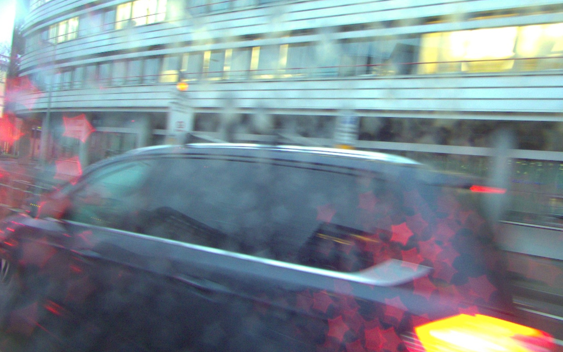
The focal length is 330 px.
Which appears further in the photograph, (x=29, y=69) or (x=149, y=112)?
(x=29, y=69)

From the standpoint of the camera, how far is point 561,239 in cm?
1014

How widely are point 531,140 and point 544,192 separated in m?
1.78

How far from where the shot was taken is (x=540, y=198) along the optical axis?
35.8 ft

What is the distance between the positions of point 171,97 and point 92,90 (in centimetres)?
1021

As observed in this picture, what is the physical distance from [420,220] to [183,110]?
14418mm

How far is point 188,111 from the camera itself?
14.8 m

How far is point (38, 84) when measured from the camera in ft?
99.6

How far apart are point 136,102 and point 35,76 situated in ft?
77.2

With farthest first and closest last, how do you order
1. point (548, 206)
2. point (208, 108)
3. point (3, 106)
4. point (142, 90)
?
1. point (3, 106)
2. point (208, 108)
3. point (142, 90)
4. point (548, 206)

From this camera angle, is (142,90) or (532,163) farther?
(142,90)

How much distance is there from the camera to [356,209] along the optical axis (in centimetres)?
140

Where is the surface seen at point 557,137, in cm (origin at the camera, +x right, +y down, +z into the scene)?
(940, -126, 1077)

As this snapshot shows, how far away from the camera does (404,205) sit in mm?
1395

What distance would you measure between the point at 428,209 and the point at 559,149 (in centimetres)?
1289

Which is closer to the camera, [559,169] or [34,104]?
[559,169]

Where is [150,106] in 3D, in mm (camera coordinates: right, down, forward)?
(-5430, -2747, 13975)

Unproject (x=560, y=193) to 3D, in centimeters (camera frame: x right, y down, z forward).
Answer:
(955, 58, 1074)

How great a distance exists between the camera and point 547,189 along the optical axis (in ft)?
35.5

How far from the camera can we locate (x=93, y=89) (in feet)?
70.0

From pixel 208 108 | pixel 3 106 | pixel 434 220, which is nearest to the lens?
pixel 434 220

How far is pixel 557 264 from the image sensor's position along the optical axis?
975cm

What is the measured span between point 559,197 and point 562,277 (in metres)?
3.55
